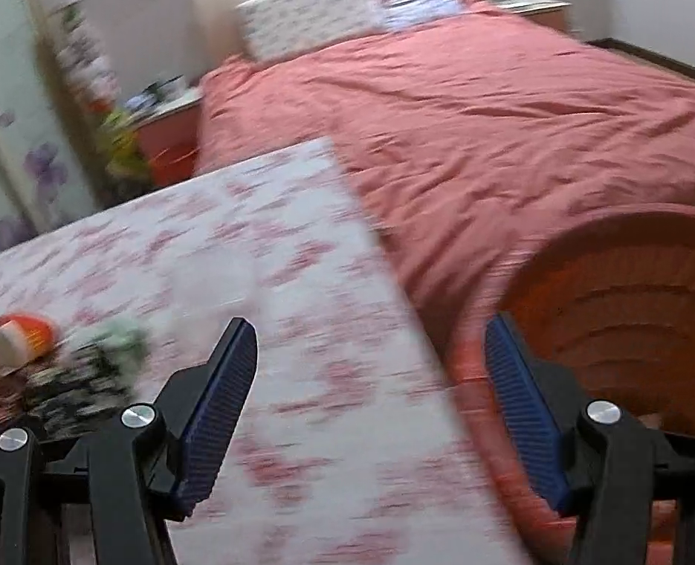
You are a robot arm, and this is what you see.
Looking at this photo, is the basket at x=672, y=320 farther from the camera than point x=441, y=124?
no

More than 70 cm between the camera and point x=615, y=233?
no

From where this photo was taken, how far away is point x=472, y=189?
79.2 cm or so.

Find the distance between point x=632, y=298 and the camera.
34.7 cm from the camera.

